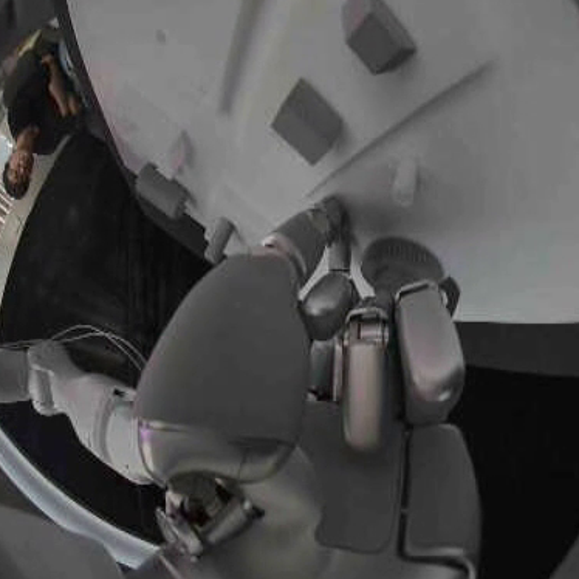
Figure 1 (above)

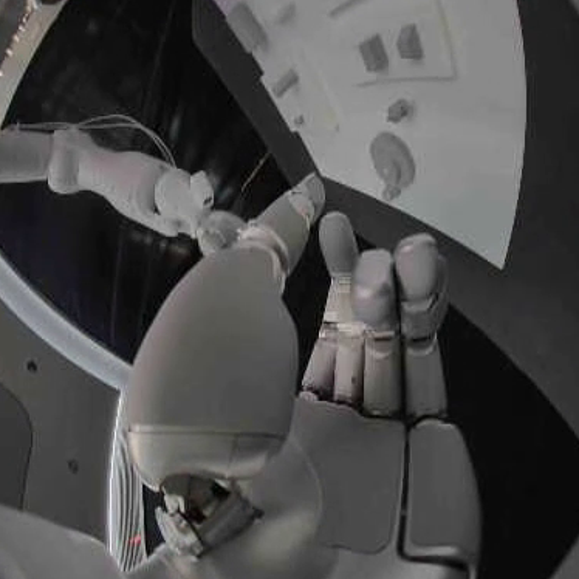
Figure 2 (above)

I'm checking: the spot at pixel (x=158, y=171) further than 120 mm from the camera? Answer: Yes.
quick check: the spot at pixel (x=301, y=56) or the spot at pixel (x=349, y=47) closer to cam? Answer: spot at pixel (x=349, y=47)
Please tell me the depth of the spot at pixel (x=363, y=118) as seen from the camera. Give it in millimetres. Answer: 213
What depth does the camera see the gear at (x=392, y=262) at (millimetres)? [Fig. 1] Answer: 121
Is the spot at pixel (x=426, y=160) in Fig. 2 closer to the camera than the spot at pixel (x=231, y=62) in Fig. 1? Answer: No.
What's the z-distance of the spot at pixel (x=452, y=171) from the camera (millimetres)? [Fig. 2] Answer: 150
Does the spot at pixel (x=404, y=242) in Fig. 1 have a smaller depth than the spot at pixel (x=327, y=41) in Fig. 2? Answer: Yes.
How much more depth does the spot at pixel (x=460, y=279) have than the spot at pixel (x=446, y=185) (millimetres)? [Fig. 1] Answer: 41
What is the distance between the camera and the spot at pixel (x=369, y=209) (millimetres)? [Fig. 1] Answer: 111
